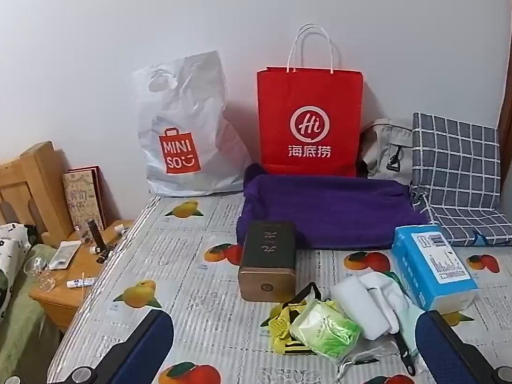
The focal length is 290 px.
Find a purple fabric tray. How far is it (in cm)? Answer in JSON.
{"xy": [324, 209], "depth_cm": 61.6}
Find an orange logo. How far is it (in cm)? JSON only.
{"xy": [180, 160], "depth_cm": 56.7}
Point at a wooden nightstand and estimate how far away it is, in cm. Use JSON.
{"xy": [64, 280], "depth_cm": 63.2}
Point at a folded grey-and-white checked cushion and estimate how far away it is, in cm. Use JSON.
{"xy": [458, 171], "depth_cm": 60.0}
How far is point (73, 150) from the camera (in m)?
0.73
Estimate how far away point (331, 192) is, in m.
0.66
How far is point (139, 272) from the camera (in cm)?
45.6
